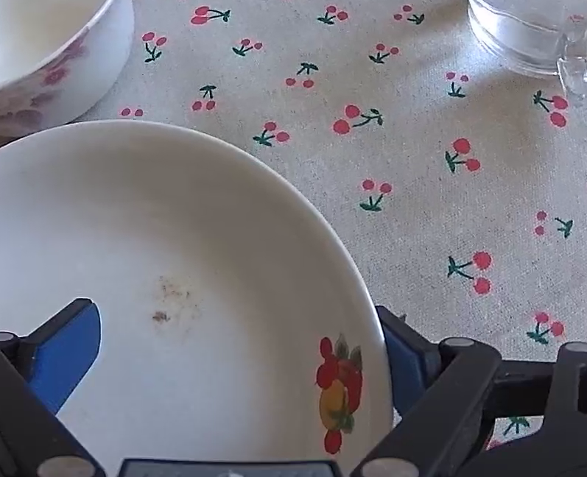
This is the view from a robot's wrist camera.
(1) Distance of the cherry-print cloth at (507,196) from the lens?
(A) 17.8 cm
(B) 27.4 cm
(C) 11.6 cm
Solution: A
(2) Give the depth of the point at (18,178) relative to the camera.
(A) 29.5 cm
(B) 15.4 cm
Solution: B
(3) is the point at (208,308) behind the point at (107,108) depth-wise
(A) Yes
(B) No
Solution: B
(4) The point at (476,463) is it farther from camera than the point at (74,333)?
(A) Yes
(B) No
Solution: B
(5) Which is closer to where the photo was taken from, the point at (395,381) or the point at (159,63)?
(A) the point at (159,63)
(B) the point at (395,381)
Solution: B
